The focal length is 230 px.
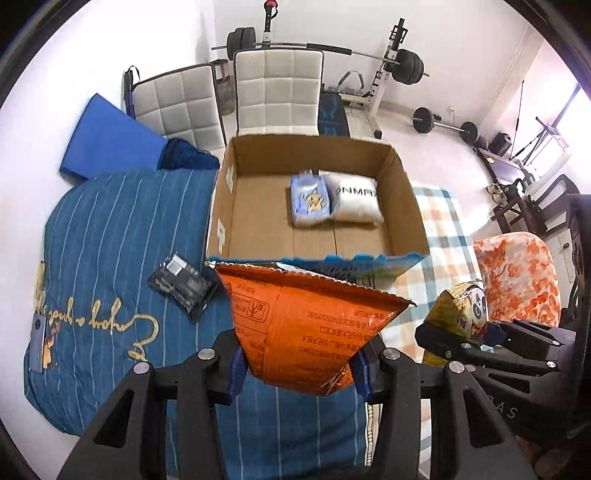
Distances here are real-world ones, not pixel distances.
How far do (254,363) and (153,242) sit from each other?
42.3cm

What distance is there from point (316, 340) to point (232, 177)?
418 mm

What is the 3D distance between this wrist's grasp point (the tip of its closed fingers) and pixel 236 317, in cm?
5.3

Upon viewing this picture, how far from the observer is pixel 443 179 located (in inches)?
62.98

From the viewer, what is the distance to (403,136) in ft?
5.79

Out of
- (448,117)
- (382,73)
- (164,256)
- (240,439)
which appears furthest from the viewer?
(448,117)

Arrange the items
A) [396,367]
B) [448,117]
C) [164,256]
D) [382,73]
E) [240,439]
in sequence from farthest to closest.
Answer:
[448,117] > [382,73] > [164,256] > [240,439] > [396,367]

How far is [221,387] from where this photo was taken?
62mm

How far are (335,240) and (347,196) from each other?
87 millimetres

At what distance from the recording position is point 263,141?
403 mm

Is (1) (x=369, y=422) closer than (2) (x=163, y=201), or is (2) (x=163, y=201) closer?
(1) (x=369, y=422)

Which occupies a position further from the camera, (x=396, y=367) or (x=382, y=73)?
(x=382, y=73)

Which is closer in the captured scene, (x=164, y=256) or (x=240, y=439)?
(x=240, y=439)

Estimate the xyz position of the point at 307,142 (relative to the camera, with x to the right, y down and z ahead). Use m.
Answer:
(0.021, -0.212, 0.411)

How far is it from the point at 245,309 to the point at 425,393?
0.08m

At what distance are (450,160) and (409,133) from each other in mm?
487

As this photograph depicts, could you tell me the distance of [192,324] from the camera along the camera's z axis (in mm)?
351

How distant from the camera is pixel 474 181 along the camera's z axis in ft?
5.49

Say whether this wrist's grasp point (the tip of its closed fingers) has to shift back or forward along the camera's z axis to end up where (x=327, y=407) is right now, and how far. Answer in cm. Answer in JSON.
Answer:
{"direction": "forward", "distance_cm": 18.2}

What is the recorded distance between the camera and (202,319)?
0.36m

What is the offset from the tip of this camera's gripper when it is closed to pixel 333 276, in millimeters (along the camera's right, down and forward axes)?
(62, 9, 245)

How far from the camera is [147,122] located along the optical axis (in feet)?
2.31

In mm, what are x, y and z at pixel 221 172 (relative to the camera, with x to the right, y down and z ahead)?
(-126, -129, 349)

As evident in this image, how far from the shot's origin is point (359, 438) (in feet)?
0.94

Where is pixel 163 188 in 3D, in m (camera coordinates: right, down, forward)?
(-0.308, -0.143, 0.447)

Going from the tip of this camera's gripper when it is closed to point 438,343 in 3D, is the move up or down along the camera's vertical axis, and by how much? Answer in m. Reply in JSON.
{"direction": "down", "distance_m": 0.029}

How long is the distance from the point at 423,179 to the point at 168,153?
5.739 ft
